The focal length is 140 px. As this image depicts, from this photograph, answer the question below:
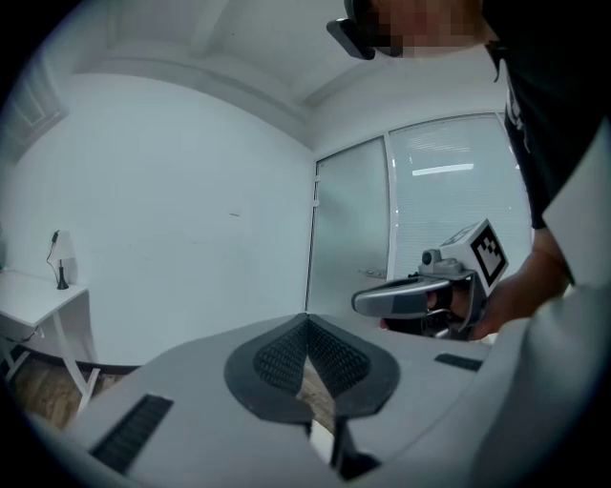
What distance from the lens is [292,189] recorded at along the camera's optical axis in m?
1.642

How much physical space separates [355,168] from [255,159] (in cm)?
107.9

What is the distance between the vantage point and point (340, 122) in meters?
1.608

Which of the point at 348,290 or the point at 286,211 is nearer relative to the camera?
the point at 348,290

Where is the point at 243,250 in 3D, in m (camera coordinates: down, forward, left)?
(0.057, 1.278, 0.565)

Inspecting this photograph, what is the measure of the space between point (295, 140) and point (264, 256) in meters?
1.536

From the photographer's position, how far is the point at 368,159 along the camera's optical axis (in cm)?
133.0

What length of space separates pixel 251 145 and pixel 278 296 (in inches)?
65.23

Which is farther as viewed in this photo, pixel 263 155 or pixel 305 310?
pixel 305 310

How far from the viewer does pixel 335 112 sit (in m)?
1.677

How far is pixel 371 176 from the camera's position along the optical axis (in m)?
1.311

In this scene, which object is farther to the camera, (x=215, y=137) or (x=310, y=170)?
(x=310, y=170)

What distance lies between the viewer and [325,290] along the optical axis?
5.266ft

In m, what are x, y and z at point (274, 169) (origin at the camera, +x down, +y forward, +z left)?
(-0.832, 1.472, 0.336)

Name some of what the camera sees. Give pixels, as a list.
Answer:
- small lamp (59, 259)

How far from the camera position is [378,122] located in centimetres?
123.8

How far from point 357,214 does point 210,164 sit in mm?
1469

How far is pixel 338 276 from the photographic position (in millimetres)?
1504
